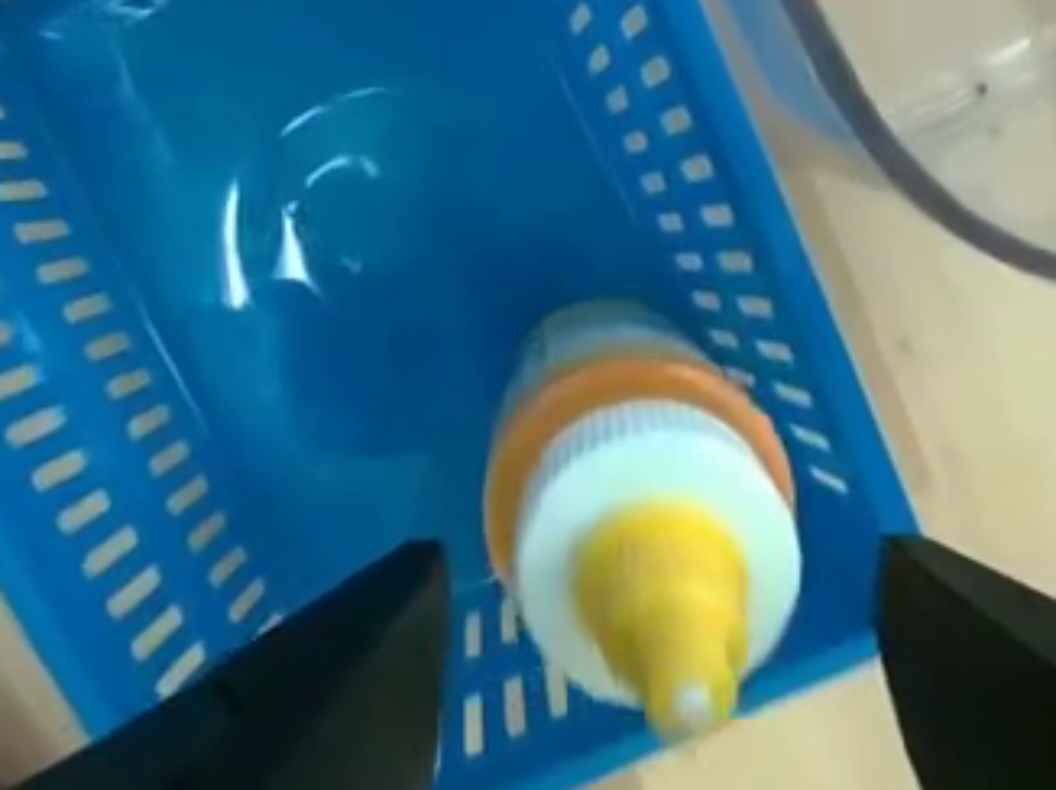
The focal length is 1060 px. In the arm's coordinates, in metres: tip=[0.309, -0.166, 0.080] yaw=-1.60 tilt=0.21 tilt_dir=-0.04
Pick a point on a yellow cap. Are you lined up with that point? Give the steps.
Yellow cap: at (662, 581)
Going straight down, the gripper lands at: (687, 595)
Gap right in the image ≈ -0.004 m
Gap up in the image ≈ 0.009 m
Image right, in the arm's axes = (cos(yaw), sin(yaw)) = (cos(-1.60), sin(-1.60)) = (-0.029, -1.000)
Image up, in the arm's axes = (-sin(yaw), cos(yaw)) = (1.000, -0.029)
Move = gap right · image right + gap up · image up = -0.004 · (-0.029, -1.000) + 0.009 · (1.000, -0.029) = (0.009, 0.004) m
New position = tip + move = (0.309, -0.166) + (0.009, 0.004) = (0.318, -0.162) m
Length of the move = √(0.009² + 0.004²) = 0.010 m
Lined up (within 0.02 m)? 0.010 < 0.02, so yes
